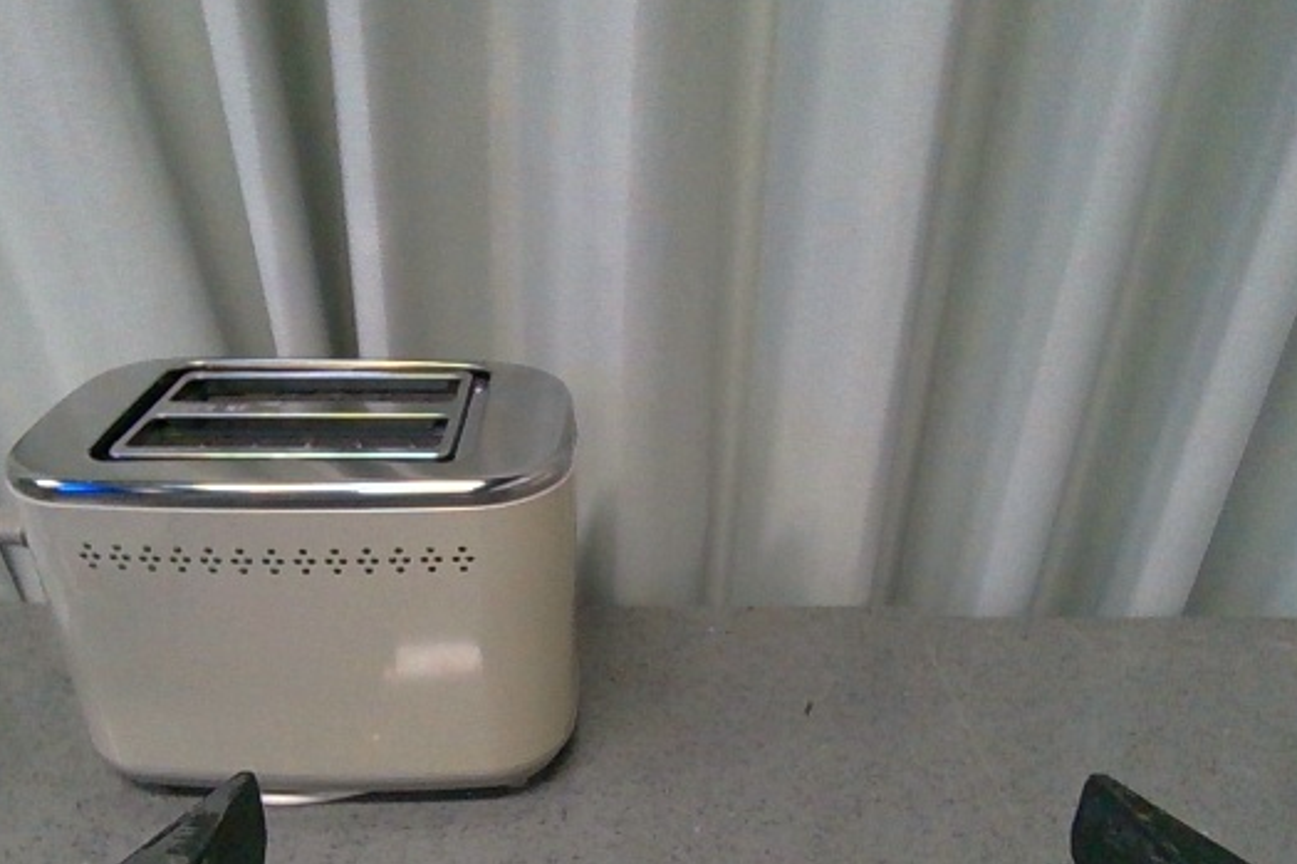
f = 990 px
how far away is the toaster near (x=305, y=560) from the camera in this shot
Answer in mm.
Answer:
About 414 mm.
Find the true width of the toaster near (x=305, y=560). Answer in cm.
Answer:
About 23.6 cm.
